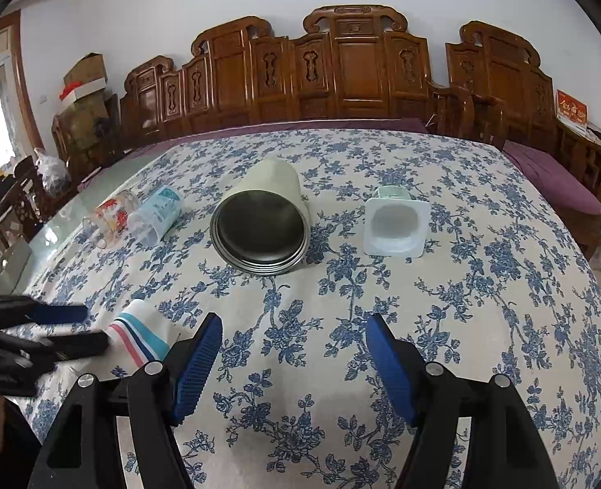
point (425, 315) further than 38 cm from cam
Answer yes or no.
no
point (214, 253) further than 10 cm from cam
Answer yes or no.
yes
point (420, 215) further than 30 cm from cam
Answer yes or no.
no
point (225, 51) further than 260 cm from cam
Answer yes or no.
no
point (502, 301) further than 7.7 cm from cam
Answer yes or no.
yes
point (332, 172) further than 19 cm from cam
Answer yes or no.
yes
